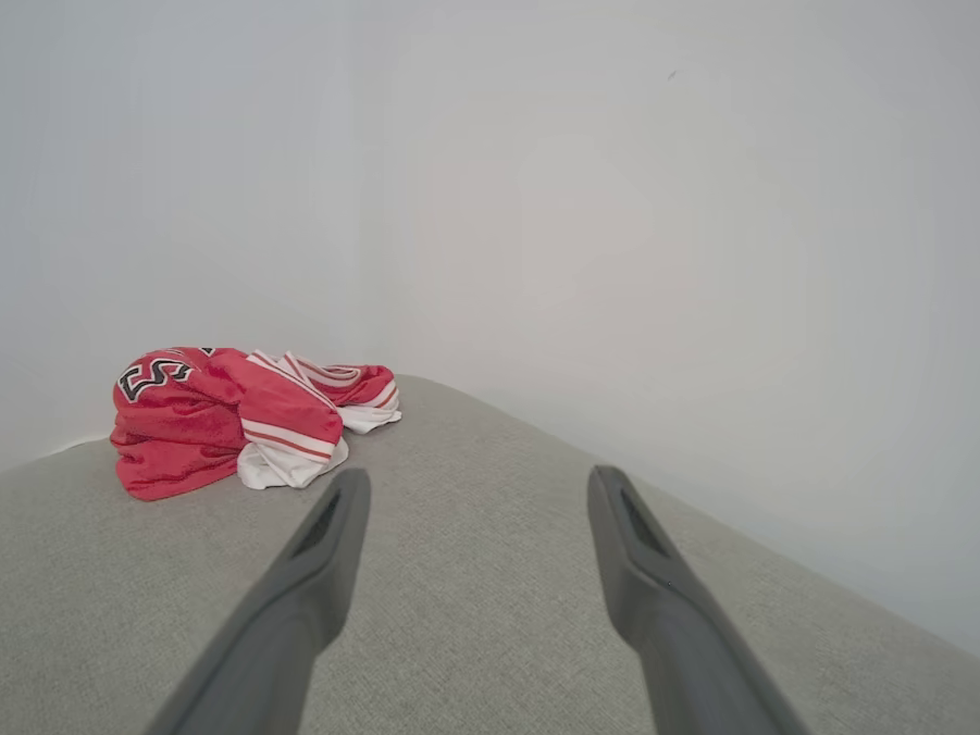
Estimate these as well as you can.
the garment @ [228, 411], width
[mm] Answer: 109 mm
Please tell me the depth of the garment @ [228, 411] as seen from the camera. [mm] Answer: 434 mm
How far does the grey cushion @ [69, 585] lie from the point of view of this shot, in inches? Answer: 13.2 in
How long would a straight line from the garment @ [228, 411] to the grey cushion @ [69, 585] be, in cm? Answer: 15.7 cm
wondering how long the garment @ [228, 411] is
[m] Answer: 0.238 m
